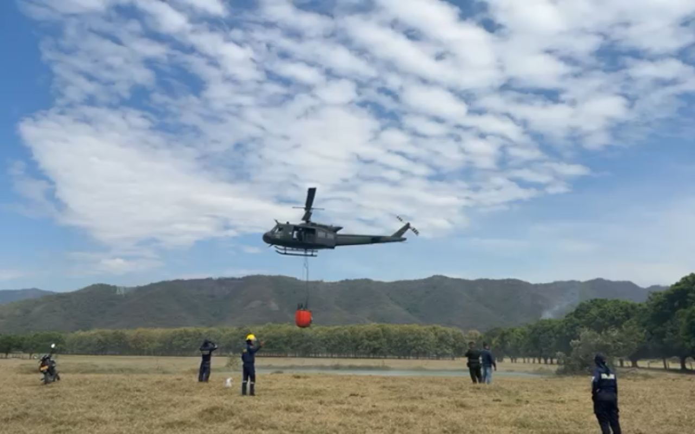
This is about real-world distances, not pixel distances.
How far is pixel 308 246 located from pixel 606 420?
75.4ft

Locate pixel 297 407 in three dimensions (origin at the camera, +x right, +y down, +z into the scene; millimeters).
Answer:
(-1876, 7130, 19188)

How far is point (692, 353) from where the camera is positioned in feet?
208

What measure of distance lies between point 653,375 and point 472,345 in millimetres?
29722

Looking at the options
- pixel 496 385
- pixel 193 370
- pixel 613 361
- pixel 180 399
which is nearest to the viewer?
pixel 180 399

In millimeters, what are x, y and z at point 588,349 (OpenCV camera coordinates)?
(24718, 13571, 52719)

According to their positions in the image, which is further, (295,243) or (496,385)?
(295,243)

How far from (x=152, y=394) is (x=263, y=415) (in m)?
7.77

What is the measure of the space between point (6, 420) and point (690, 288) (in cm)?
8227

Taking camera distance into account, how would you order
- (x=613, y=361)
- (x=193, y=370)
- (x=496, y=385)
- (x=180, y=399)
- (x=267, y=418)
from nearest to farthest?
(x=267, y=418) < (x=180, y=399) < (x=496, y=385) < (x=193, y=370) < (x=613, y=361)

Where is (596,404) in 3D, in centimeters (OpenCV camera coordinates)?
(706, 532, 1453)

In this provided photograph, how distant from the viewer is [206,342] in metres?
26.5

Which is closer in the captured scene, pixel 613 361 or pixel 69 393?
pixel 69 393

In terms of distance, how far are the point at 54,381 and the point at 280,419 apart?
17.5 meters

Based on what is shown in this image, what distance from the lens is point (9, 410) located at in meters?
18.3

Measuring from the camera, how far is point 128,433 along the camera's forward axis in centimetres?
1473

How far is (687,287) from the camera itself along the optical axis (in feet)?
241

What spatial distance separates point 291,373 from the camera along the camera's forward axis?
38062 millimetres

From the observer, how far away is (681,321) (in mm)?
68375

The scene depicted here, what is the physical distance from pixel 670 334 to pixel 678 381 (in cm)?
4450

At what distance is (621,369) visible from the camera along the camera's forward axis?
5394cm

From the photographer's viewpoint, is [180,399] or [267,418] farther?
[180,399]

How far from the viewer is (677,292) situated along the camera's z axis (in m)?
75.6
